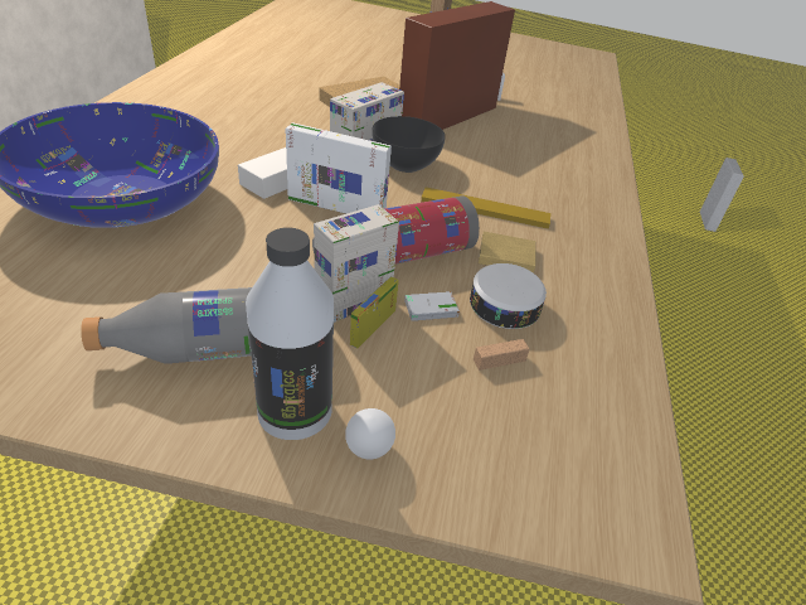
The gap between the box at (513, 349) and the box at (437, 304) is 6.6cm.
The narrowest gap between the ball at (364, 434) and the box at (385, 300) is 10.2cm.
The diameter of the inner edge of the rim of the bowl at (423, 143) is 10.7cm.
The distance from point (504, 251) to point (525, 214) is 11.3cm.
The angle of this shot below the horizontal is 41°.
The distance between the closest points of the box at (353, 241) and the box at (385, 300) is 1.0cm.
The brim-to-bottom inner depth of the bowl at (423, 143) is 4.9cm.
